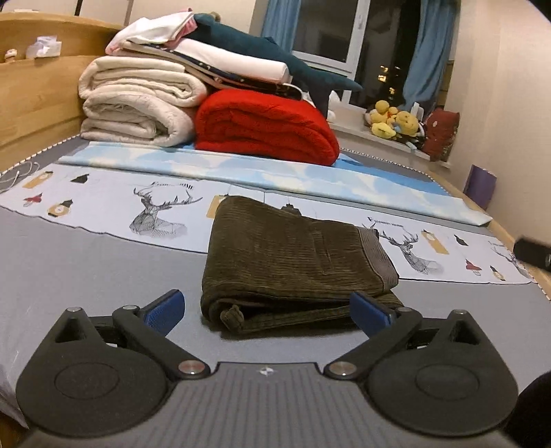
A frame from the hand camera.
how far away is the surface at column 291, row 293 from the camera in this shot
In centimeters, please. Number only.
31.2

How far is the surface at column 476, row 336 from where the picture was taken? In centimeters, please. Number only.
6.4

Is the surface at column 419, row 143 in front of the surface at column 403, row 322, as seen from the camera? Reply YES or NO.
NO

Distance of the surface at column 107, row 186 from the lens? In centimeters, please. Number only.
58.2

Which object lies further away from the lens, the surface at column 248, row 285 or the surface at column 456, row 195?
surface at column 456, row 195

